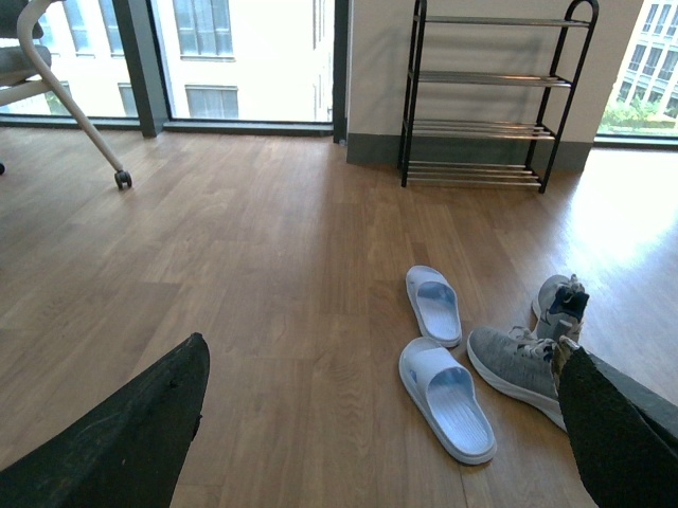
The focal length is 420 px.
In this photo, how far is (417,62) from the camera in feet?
4.144

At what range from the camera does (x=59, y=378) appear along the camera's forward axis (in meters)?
0.724

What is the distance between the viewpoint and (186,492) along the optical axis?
1.861ft

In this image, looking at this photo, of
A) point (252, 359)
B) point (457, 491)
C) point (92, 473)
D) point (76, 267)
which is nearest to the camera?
point (92, 473)

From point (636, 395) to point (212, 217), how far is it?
4.124ft

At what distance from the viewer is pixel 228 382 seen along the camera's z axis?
2.368 ft

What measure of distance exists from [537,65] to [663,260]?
0.728 m

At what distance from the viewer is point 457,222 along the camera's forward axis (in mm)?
1204

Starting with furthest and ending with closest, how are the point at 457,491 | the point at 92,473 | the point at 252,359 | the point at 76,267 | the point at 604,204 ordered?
the point at 604,204 > the point at 76,267 > the point at 252,359 > the point at 457,491 > the point at 92,473

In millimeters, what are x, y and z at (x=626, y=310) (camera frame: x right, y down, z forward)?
(609, 106, 884)

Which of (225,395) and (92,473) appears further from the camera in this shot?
(225,395)

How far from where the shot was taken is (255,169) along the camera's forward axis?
1591 mm

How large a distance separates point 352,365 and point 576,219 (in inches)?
34.07

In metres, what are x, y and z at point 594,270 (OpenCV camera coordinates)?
(0.612, 0.024, 1.000)

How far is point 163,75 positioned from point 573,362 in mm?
2144

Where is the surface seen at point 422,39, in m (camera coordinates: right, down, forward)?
(0.241, -0.636, 1.208)

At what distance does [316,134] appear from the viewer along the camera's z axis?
1935 millimetres

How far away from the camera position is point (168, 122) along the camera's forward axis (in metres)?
2.017

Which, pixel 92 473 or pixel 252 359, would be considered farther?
pixel 252 359

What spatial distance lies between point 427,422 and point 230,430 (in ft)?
1.012

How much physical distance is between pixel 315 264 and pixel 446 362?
43.7 centimetres

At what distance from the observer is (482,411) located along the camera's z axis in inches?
25.42

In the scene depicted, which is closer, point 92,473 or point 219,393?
point 92,473
